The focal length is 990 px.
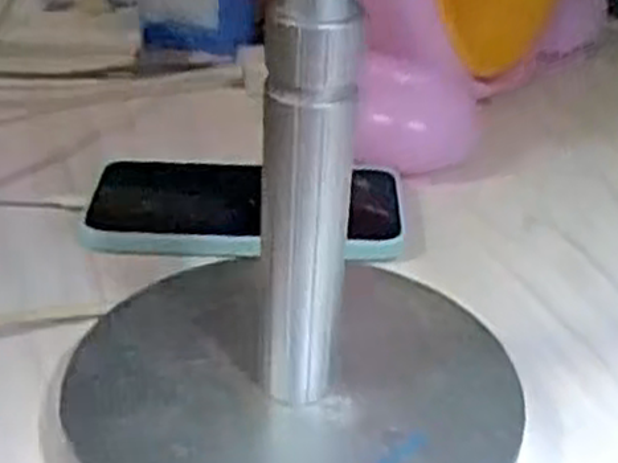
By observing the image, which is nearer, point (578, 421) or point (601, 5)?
point (578, 421)

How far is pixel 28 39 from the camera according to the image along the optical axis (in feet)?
2.224

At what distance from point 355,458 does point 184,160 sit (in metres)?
0.262

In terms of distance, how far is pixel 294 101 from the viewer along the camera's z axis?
1.010ft

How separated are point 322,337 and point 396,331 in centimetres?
5.2

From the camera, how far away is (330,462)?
345 millimetres

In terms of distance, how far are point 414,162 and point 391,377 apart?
0.714ft

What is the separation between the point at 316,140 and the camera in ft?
1.036

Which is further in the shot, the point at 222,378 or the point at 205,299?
the point at 205,299

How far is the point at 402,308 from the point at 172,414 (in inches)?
4.46

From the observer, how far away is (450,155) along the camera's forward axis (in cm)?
57.7

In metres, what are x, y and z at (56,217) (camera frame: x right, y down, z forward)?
(-0.130, -0.007, 0.517)

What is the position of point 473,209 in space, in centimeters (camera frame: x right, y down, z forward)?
(9.1, -1.2, 54.8)

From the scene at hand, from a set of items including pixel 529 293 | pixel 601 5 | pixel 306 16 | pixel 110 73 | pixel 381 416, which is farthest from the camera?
pixel 601 5

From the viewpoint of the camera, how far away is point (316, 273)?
1.163 ft

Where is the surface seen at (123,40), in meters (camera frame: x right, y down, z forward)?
(-0.124, -0.128, 0.683)

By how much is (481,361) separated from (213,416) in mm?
111

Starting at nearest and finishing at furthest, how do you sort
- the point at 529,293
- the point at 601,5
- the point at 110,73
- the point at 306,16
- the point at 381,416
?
the point at 306,16 → the point at 381,416 → the point at 529,293 → the point at 110,73 → the point at 601,5

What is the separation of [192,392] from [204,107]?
34.0 centimetres

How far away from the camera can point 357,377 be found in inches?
15.05

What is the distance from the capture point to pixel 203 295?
43.4 centimetres

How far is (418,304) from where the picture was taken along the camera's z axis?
428 millimetres

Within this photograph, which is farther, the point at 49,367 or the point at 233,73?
the point at 233,73
